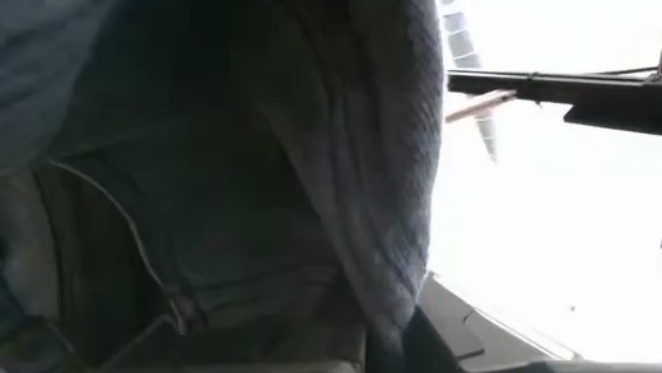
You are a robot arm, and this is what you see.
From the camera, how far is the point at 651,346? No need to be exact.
It's about 2.32 m away.
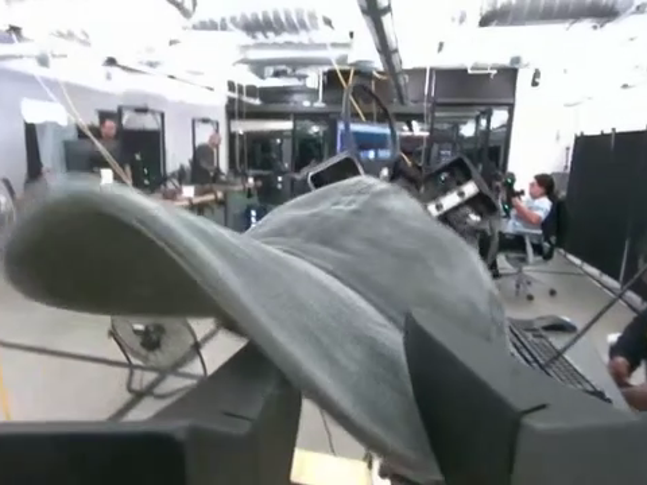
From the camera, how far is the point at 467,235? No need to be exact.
It's about 0.34 m away.
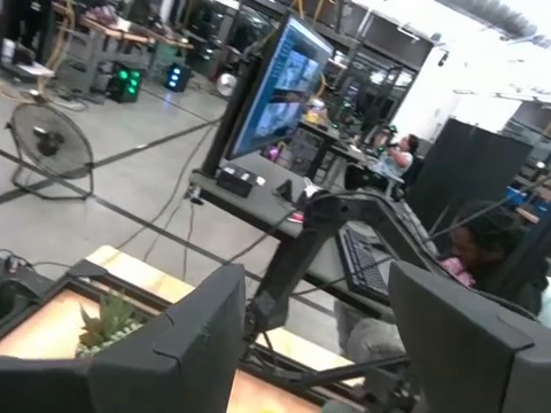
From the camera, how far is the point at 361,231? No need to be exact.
It's about 1.57 m away.
